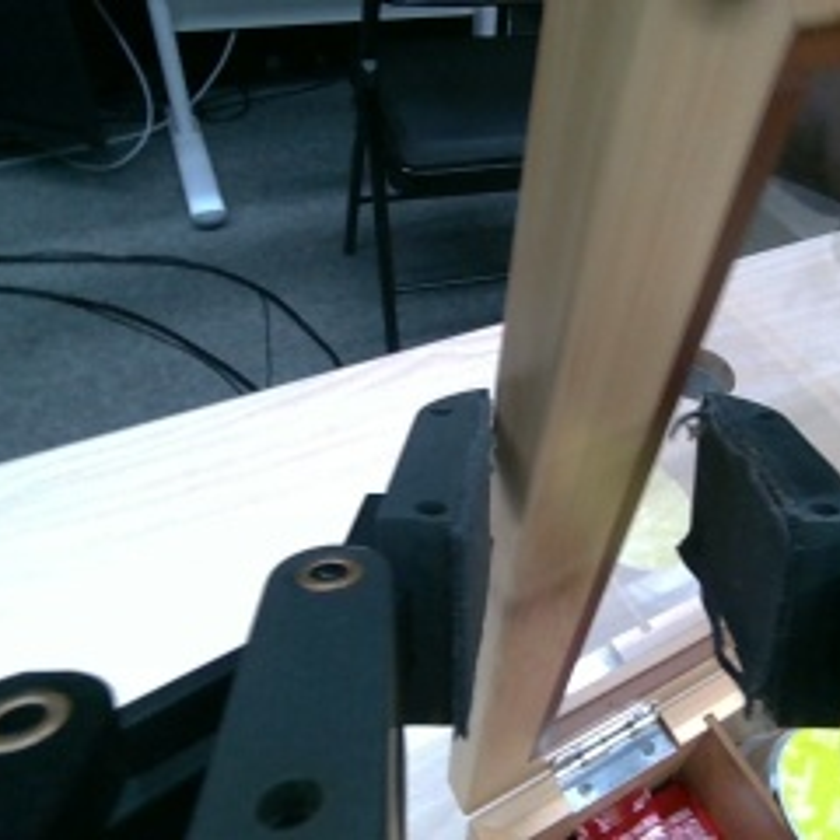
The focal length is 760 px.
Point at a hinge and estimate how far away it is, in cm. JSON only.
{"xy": [628, 743], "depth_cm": 22.9}
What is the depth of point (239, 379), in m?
1.280
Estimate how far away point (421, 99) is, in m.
1.141
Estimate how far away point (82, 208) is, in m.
1.567
